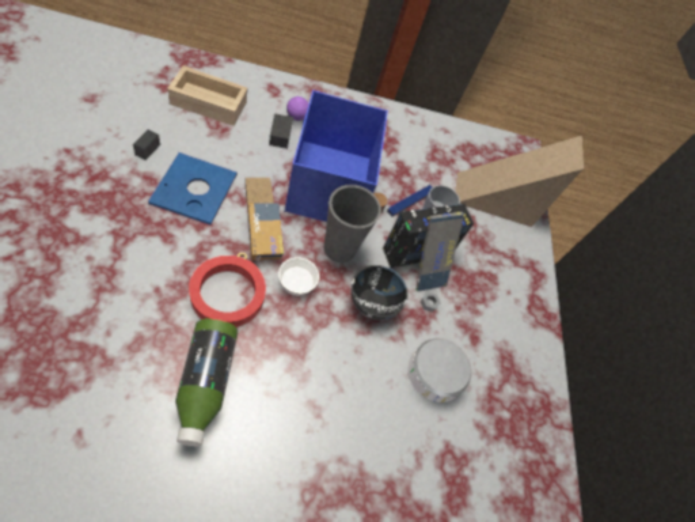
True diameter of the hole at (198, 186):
3cm
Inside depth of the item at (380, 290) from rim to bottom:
4cm
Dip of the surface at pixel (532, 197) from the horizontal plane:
90 degrees
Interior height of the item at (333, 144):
11cm
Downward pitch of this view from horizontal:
56 degrees
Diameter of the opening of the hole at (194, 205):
2cm
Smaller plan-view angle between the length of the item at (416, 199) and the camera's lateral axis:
39 degrees
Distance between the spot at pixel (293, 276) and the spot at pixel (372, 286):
12cm
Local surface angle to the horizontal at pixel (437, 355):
0 degrees
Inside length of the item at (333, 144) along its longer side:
16cm
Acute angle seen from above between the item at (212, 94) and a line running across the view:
14 degrees
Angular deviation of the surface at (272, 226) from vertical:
76 degrees
